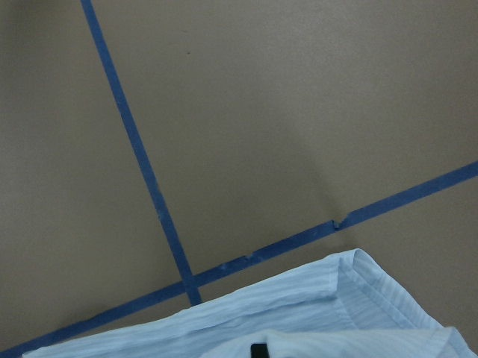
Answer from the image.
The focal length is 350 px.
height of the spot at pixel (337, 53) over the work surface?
about 0.0 inches
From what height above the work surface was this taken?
about 10.8 inches
